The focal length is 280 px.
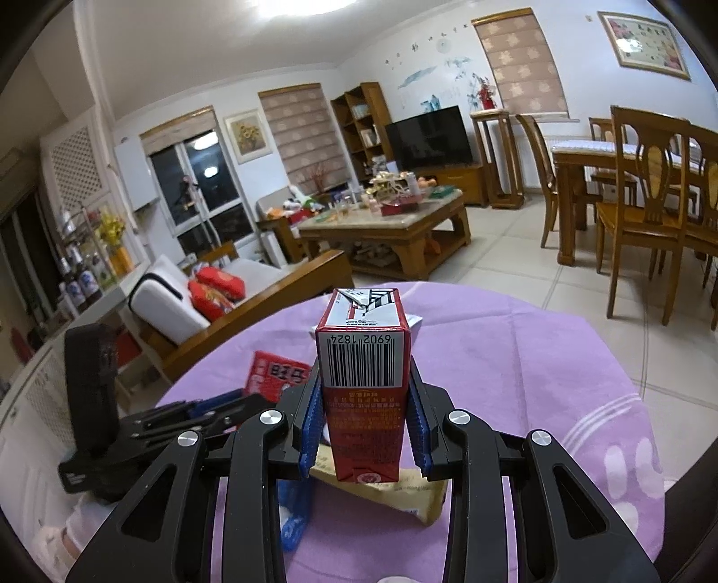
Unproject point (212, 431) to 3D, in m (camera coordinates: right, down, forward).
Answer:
(-0.102, 0.089, 0.155)

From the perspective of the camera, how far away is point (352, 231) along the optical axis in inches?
80.03

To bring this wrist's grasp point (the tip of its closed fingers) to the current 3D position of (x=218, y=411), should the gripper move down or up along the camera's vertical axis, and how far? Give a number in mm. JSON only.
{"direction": "down", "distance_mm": 47}

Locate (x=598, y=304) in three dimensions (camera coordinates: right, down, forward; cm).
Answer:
(129.3, 1.9, 111.5)

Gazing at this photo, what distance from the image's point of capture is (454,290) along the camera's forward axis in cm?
37.6

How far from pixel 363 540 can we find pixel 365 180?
15.240 ft

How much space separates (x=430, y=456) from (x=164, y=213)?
3.77 m

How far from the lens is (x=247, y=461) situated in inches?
2.54

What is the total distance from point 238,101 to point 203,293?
131.90 inches

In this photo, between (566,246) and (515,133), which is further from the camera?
(515,133)

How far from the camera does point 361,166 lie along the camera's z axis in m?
4.18

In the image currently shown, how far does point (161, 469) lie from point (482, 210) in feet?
10.71

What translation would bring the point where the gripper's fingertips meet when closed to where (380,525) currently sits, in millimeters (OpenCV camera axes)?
(12, 127, 24)

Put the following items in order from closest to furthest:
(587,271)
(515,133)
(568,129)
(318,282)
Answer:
(318,282), (587,271), (568,129), (515,133)

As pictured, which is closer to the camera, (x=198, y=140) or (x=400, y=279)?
(x=400, y=279)

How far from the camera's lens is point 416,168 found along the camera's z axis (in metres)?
3.38

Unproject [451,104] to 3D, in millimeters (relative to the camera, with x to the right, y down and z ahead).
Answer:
(1150, -2537, 2802)

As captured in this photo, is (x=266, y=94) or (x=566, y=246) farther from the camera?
(x=266, y=94)

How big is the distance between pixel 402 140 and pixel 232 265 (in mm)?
2697

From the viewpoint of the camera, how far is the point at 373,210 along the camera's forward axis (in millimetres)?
2110

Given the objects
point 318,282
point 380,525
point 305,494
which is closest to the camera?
point 380,525

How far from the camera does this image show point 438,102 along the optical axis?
9.531 ft

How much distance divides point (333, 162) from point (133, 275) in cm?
362.0

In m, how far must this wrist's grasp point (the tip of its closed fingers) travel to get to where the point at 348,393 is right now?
0.03

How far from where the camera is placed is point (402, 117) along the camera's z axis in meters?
3.41

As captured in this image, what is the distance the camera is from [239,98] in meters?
2.83

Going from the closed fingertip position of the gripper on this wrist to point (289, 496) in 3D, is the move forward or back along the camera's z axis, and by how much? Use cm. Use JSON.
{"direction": "forward", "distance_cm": 5.7}
